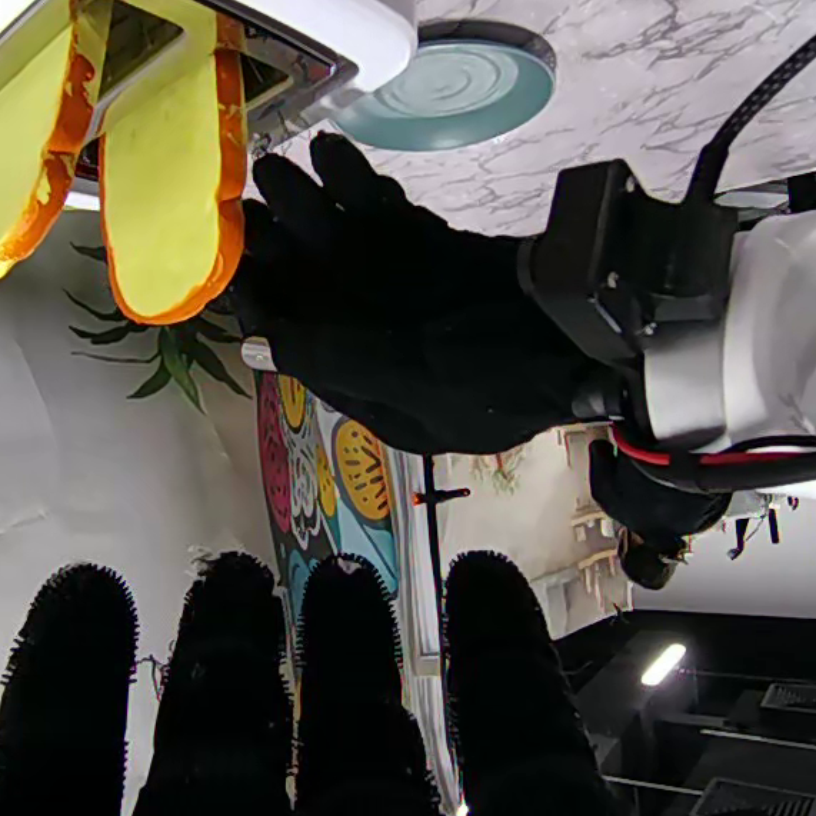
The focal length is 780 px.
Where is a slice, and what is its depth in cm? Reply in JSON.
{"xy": [176, 142], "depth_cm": 28.1}
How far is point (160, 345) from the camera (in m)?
1.09
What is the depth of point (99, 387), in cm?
98.3
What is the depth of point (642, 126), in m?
0.74
